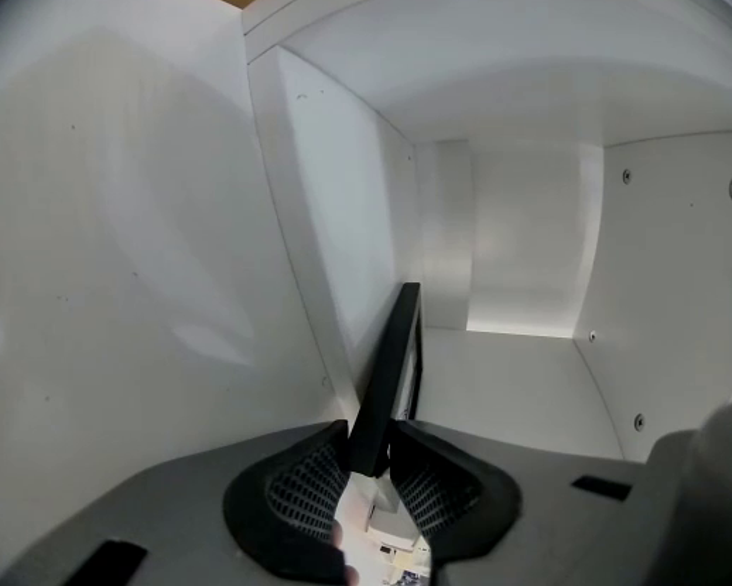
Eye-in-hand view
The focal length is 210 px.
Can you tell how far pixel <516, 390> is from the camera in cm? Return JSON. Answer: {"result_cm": 18.9}
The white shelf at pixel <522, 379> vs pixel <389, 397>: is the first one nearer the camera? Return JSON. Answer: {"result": false}
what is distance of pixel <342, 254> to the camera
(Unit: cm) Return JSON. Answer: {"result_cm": 9.5}
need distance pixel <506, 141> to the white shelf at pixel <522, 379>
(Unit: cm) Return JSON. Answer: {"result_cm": 28.3}
